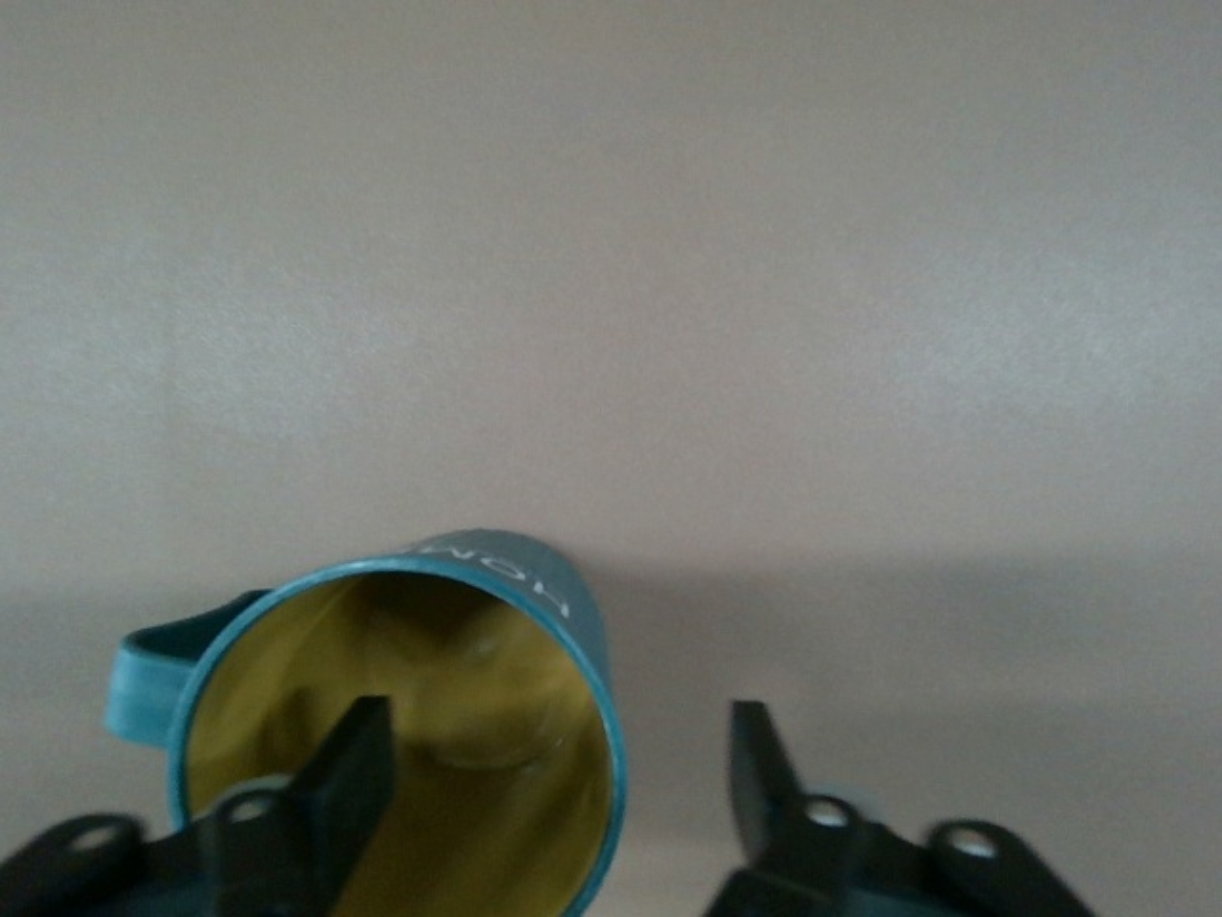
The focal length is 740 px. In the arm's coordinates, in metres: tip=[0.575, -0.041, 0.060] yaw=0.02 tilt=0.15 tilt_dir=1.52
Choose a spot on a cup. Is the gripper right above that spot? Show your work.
Cup: pixel (472, 625)
Where the gripper would land: (576, 661)
Offset right in the picture: about -0.032 m
Offset up in the picture: about 0.012 m
Picture right, in the arm's axes = (cos(yaw), sin(yaw)) = (cos(0.02), sin(0.02)) = (1.000, 0.020)
Picture up, in the arm's axes = (-sin(yaw), cos(yaw)) = (-0.020, 1.000)
Move = offset right * picture right + offset up * picture up = -0.032 * (1.000, 0.020) + 0.012 * (-0.020, 1.000) = (-0.032, 0.011) m
New position = tip + move = (0.575, -0.041) + (-0.032, 0.011) = (0.543, -0.030) m
Length of the move = sqrt((-0.032)^2 + 0.011^2) = 0.034 m
Lined up (within 0.02 m)? 0.034 >= 0.02, so no
